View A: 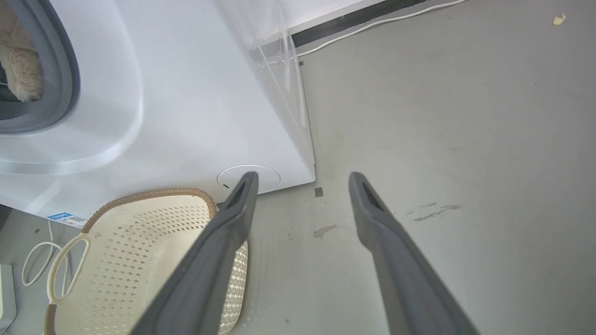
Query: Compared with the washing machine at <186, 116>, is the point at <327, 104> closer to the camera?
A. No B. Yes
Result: A
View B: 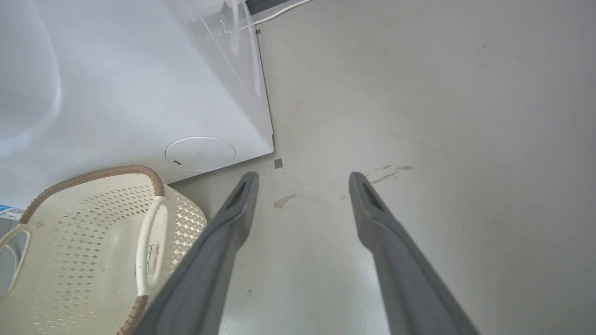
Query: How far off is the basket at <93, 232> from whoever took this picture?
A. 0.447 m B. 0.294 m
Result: A
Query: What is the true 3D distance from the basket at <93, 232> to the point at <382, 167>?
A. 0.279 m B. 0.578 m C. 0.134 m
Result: B
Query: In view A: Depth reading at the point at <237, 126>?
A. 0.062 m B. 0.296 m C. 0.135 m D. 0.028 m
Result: B
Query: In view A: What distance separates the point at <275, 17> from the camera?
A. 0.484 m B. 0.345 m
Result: A
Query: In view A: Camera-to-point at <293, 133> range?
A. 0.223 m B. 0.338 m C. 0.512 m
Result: B
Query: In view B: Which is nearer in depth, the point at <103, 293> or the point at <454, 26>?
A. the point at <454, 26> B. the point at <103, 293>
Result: B
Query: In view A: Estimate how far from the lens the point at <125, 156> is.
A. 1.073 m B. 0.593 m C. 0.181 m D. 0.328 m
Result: D
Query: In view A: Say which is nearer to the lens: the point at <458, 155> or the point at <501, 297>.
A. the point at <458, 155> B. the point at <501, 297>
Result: B
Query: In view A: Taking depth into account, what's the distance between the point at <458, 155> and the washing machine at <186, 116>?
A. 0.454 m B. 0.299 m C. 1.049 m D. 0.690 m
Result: A
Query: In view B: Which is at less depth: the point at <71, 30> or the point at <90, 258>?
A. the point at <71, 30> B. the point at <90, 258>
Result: A
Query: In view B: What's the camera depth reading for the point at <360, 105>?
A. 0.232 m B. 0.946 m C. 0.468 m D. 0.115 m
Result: C
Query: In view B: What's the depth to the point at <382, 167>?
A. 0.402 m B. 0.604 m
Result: A
